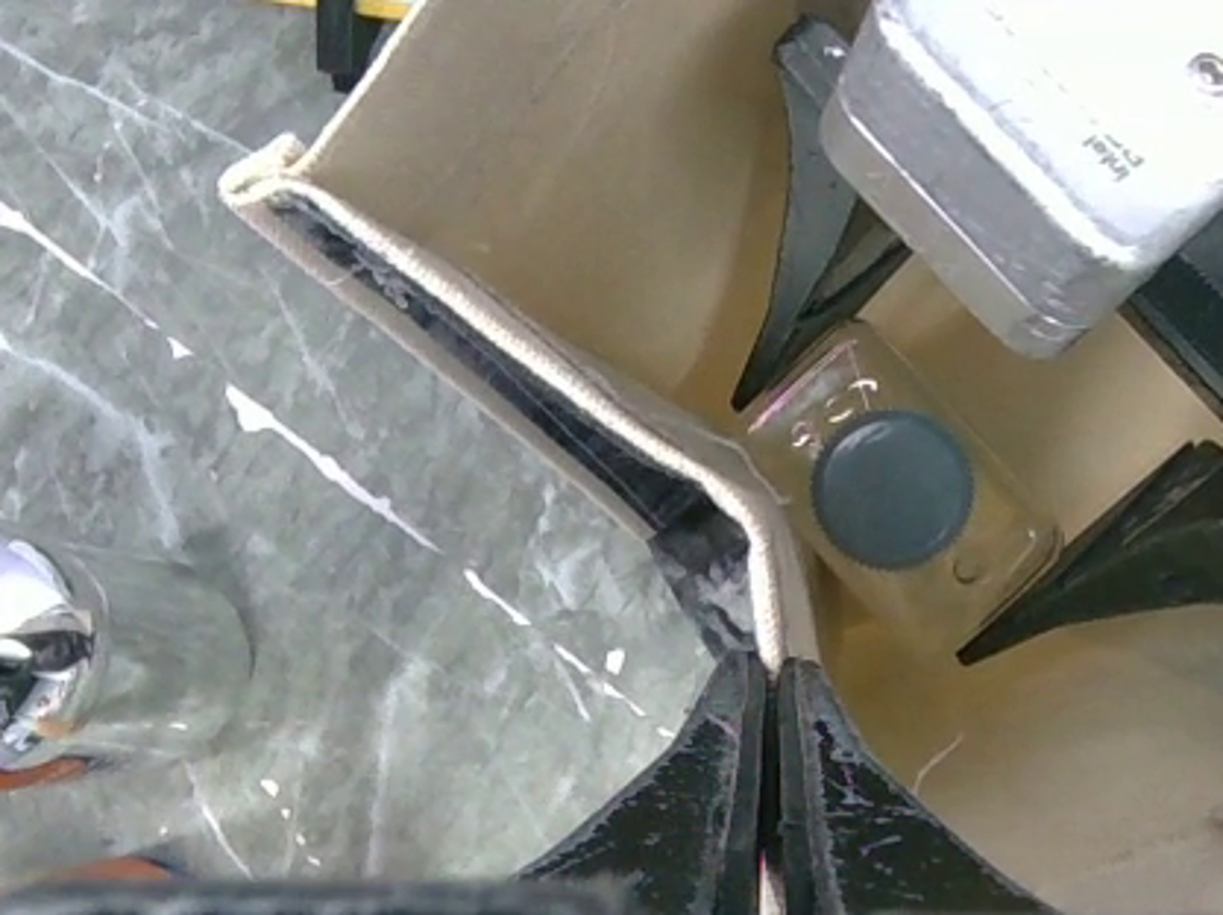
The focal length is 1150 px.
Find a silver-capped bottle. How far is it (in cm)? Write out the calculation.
Position in the image: (16, 661)
Endpoints: (51, 546), (51, 778)
Size in pixels = 778 - 546 = 232 px
Actual size ~ 6.5 cm
Depth = focal length * actual size / size in pixels = 1150 * 6.5 / 232 = 32.2 cm
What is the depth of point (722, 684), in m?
0.130
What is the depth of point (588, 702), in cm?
41.2
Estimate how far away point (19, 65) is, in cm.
43.6
